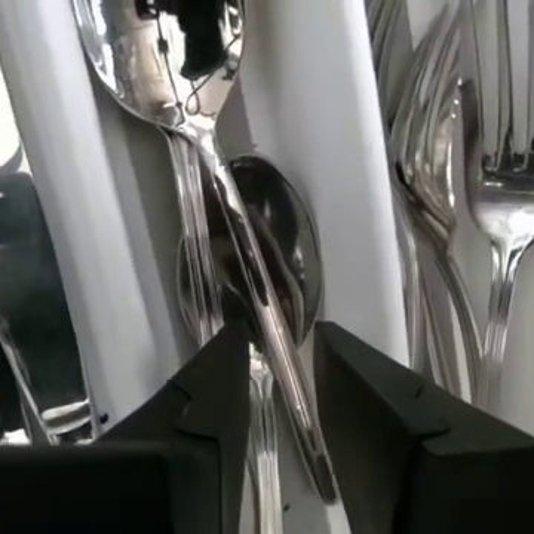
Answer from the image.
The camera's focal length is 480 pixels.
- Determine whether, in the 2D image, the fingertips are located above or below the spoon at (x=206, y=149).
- below
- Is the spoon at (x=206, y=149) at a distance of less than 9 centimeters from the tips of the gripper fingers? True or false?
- true
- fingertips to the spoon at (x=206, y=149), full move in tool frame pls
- left: 1.7 centimeters, up: 4.2 centimeters and forward: 1.2 centimeters
